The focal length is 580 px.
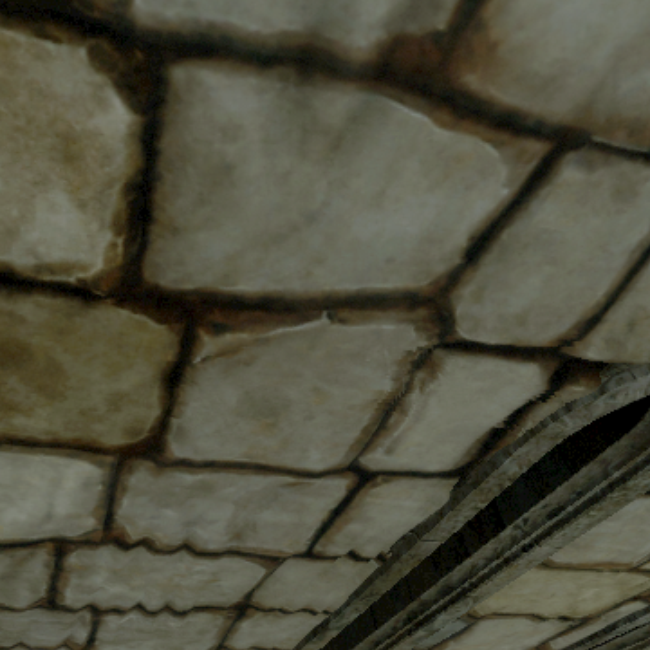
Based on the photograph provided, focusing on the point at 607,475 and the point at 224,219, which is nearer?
the point at 224,219

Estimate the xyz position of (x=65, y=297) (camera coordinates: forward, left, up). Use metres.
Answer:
(0.66, 0.32, 0.03)

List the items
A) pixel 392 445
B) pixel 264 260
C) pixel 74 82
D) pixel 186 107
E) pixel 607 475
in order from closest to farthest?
pixel 74 82
pixel 186 107
pixel 264 260
pixel 392 445
pixel 607 475

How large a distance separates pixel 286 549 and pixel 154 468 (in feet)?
1.43

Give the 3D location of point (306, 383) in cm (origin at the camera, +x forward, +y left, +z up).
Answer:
(86, 3, -9)

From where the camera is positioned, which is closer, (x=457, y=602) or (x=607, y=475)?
(x=607, y=475)

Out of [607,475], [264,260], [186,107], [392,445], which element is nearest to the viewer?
[186,107]

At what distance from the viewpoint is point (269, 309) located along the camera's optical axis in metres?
0.73

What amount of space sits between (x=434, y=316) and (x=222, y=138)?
380mm

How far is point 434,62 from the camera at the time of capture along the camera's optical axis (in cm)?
55

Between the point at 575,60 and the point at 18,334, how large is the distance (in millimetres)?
675

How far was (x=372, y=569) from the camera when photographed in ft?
4.64

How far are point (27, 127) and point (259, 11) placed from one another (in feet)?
0.77

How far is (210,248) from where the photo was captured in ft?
2.13

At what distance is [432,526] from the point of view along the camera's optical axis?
1.25m

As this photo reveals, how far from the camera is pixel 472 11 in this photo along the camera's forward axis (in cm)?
52

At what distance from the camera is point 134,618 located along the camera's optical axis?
1.48 meters

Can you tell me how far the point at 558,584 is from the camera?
1665 mm

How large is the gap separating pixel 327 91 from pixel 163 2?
168mm

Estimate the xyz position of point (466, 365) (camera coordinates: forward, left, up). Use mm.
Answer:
(891, -197, -59)

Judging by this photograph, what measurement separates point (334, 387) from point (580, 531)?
800mm

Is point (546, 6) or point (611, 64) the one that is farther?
point (611, 64)

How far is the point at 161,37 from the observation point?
47 centimetres
